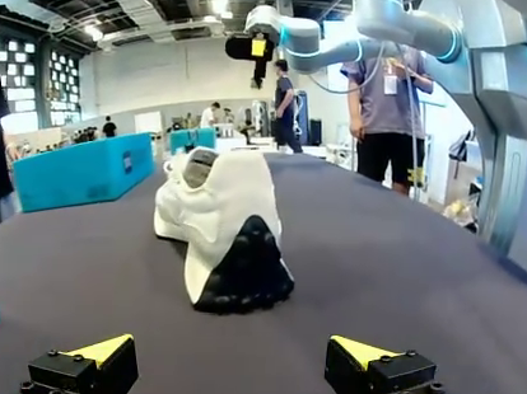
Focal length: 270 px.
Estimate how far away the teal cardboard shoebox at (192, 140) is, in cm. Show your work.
Actual size ~ 29.9 cm
Opposite edges: (169, 142), (215, 140)
Size in the image = sqrt((215 - 169)**2 + (142 - 140)**2) = 46 px
Depth = focal length * actual size / size in the image = 270 * 29.9 / 46 = 175.5 cm
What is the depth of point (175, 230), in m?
0.337
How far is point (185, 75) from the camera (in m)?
5.830
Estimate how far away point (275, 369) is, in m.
0.156
